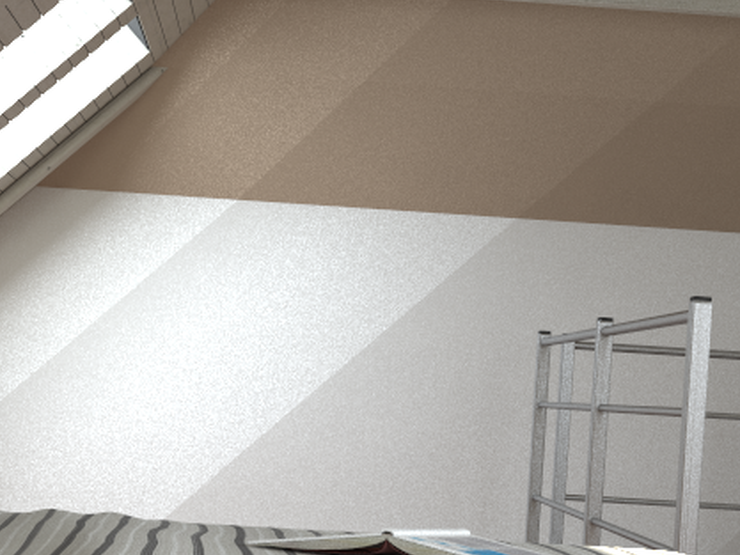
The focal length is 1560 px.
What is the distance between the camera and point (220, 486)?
5.56 m

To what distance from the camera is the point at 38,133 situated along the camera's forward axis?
16.8ft

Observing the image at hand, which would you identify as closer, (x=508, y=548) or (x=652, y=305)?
(x=508, y=548)

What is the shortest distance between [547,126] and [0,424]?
7.21 ft

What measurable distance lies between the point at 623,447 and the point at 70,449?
200 centimetres

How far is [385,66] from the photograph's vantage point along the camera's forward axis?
17.6ft

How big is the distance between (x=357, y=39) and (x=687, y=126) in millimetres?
1192

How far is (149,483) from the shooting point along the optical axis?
554 cm

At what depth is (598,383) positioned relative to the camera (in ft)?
11.3

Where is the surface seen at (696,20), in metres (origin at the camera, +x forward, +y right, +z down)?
(5.30, 1.08, -0.85)

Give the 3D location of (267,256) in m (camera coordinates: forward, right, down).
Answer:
(5.63, -0.37, -0.07)

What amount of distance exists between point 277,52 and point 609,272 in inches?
56.7

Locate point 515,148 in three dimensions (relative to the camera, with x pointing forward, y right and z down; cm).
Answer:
(554, 51, -45)

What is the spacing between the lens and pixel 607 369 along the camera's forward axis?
345 cm

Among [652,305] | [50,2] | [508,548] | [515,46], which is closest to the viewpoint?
[508,548]

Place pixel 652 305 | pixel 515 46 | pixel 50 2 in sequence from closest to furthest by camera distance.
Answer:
1. pixel 50 2
2. pixel 515 46
3. pixel 652 305

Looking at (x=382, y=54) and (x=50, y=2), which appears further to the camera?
(x=382, y=54)

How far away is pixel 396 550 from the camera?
1423mm

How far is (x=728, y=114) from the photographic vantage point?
5.49m

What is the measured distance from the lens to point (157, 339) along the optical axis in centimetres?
558

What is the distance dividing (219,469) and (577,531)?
1.32 m

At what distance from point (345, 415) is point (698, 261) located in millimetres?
1402

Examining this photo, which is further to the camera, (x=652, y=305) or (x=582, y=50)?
(x=652, y=305)
